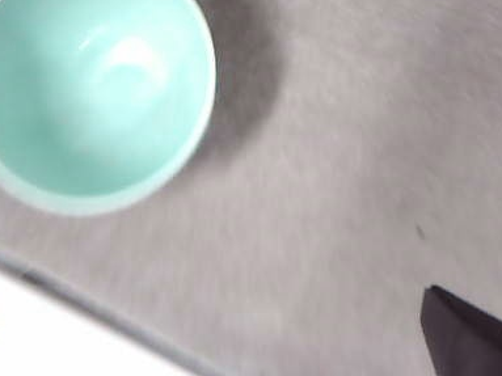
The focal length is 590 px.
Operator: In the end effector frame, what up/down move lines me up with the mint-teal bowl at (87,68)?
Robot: up by 0.004 m
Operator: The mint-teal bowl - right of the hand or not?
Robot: no
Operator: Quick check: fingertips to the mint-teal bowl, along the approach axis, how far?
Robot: 0.219 m
